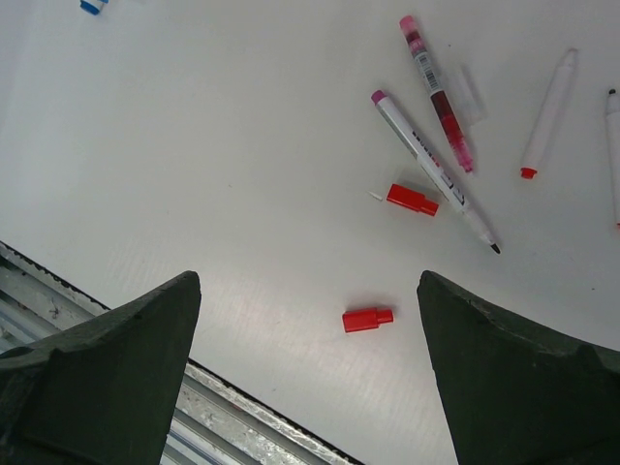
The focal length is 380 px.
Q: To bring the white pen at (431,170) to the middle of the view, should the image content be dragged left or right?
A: left
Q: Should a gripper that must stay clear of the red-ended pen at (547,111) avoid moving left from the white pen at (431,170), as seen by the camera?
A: no
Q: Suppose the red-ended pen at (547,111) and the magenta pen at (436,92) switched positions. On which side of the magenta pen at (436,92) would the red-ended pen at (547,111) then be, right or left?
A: left
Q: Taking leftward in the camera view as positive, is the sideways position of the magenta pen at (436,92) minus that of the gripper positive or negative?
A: negative
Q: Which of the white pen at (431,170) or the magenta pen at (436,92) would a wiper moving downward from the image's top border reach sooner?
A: the magenta pen
